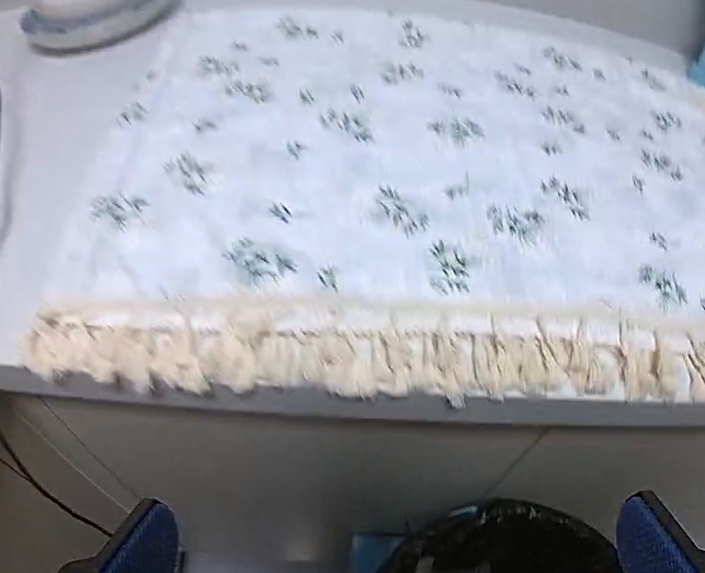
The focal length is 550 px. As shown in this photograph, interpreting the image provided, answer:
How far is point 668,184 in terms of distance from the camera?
0.426m

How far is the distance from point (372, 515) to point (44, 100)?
57.5 cm

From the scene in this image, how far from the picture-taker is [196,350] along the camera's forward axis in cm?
29.9

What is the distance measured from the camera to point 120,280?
325 mm

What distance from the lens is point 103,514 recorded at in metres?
0.567

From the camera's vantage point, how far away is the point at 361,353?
11.91 inches

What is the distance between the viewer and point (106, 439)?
1.383 feet

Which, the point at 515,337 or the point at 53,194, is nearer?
the point at 515,337

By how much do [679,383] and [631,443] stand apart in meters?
0.122

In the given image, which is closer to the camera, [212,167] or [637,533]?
[637,533]

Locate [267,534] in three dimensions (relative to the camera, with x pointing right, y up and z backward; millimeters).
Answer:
(-123, -339, -699)

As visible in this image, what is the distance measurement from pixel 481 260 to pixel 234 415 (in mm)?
199

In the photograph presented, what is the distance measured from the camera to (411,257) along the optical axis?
0.351 m

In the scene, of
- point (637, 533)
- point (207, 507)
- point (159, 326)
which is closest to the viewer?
point (637, 533)

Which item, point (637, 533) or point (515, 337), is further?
point (515, 337)

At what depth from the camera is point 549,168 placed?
42.1 centimetres

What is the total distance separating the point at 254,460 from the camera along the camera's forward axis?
449 mm

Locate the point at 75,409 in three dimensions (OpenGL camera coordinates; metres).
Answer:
(-0.215, -0.088, -0.375)

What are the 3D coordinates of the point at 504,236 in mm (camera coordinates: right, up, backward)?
(104, 36, -368)

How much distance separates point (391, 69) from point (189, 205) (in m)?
0.244

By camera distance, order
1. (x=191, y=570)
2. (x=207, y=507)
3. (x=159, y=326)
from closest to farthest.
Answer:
(x=159, y=326)
(x=207, y=507)
(x=191, y=570)

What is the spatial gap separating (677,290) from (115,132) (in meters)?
0.451

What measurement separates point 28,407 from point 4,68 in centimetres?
40.6
